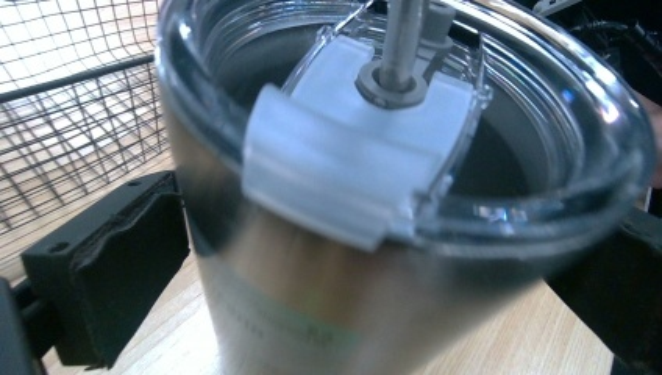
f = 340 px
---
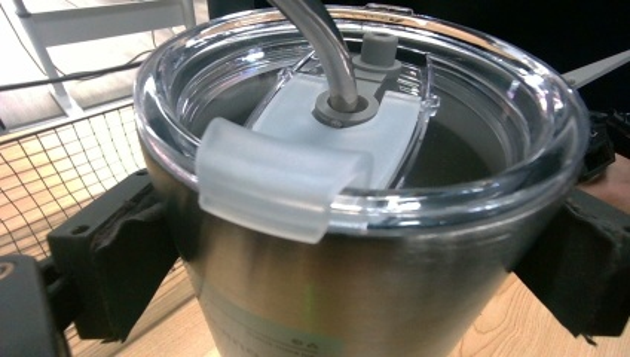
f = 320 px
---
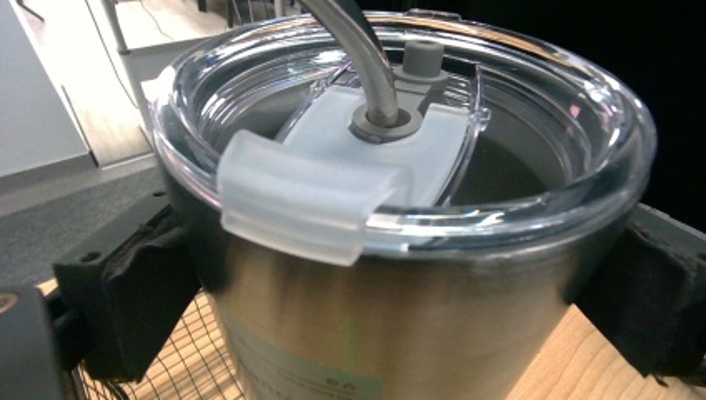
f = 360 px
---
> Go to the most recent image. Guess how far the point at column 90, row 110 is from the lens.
Around 175.2 cm.
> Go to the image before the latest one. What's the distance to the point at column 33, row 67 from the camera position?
Around 165.3 cm.
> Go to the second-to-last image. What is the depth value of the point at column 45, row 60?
Around 146.7 cm.
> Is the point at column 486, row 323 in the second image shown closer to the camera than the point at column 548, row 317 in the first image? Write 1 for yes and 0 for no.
0
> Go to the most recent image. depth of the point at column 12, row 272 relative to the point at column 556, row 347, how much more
Around 72.6 cm.
